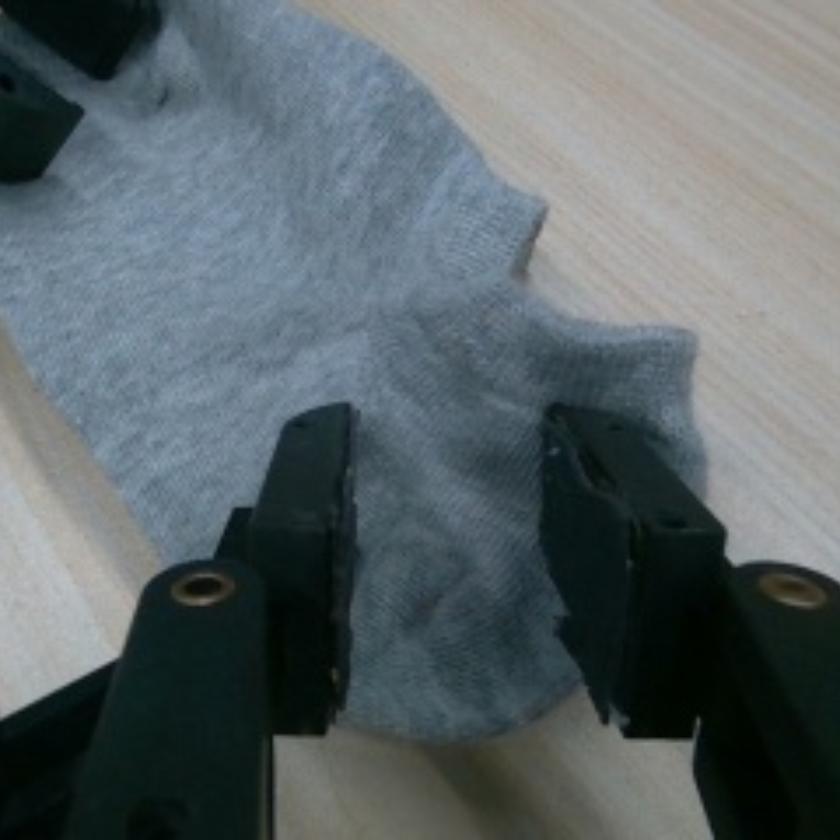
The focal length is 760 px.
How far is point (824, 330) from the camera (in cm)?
13.2
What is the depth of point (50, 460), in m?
0.131
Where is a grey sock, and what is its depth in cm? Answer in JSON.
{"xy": [253, 260], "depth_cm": 12.7}
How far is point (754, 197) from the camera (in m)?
0.144
